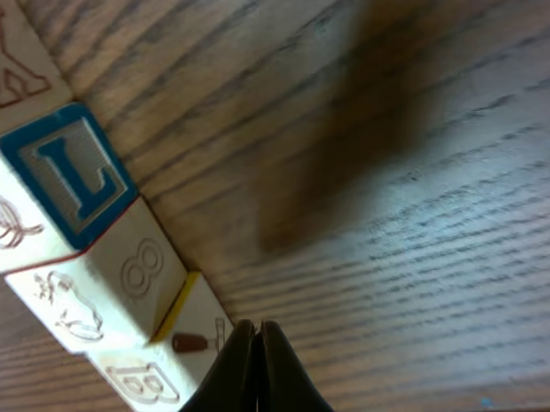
**Question:** Determine the distance from the spot at (x=193, y=125) to the spot at (x=102, y=318). (in inches) Tell me briefly.
**Answer:** Close to 2 inches.

**Question:** Let me know the depth of the spot at (x=102, y=318). (in inches) Answer in a sentence.
**Answer:** I'd say 4 inches.

**Question:** What's the depth of the spot at (x=440, y=227) in this frame? (in inches) Tell me briefly.
**Answer:** Close to 4 inches.

**Question:** distance the spot at (x=126, y=40) and the spot at (x=414, y=230)
(in inches) Tell me briefly.
**Answer:** roughly 3 inches

**Question:** Checking: how far is the spot at (x=141, y=264) from the spot at (x=495, y=215)? (in inches) Tell me briefly.
**Answer:** 4 inches

